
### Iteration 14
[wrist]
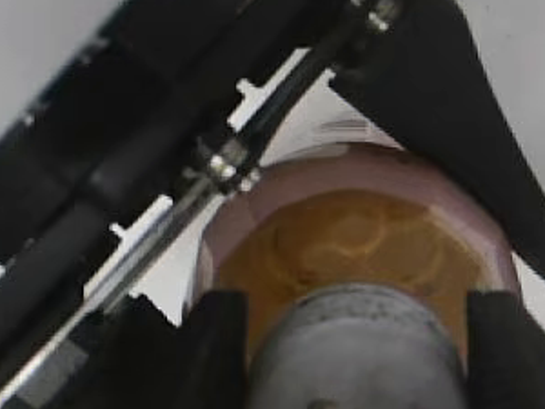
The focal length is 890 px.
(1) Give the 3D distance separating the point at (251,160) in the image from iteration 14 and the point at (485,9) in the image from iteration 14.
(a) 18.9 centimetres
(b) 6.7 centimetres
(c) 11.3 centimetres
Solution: a
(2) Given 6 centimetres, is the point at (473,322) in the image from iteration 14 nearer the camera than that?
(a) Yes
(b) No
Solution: b

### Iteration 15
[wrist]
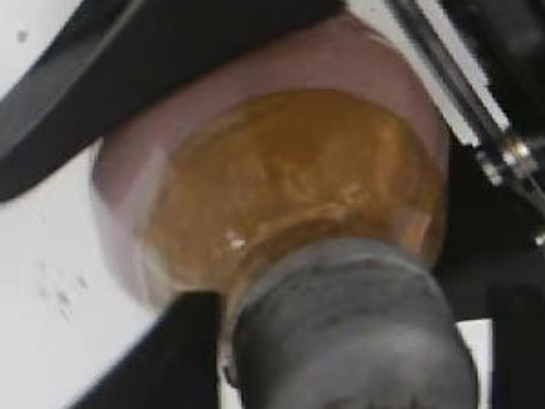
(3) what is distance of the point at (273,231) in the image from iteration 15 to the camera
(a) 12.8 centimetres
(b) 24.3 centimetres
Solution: a
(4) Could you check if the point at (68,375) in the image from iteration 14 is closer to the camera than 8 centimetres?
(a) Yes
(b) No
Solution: b
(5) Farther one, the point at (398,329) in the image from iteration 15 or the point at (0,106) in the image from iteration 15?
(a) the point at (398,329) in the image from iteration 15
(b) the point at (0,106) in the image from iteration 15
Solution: b
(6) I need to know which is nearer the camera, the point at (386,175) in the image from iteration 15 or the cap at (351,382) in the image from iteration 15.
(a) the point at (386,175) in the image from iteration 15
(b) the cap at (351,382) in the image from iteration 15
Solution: b
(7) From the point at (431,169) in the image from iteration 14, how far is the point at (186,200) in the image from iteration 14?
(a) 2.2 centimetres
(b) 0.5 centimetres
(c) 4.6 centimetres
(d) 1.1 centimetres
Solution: c
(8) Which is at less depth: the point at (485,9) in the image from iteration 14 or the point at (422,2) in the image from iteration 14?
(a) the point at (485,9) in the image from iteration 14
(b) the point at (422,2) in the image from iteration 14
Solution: b
